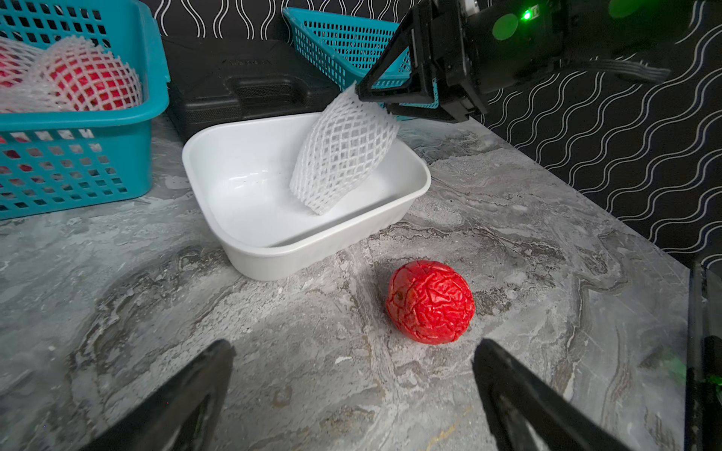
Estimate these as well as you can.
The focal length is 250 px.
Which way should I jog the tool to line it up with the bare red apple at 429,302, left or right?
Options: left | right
right
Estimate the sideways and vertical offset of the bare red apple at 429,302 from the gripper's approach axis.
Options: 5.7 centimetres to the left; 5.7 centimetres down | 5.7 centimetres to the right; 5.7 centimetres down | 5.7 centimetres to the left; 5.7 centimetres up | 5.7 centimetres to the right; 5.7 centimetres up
5.7 centimetres to the right; 5.7 centimetres down
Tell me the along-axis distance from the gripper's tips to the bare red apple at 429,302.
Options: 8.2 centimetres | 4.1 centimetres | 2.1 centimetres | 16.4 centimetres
8.2 centimetres
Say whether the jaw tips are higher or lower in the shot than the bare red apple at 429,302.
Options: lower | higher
lower
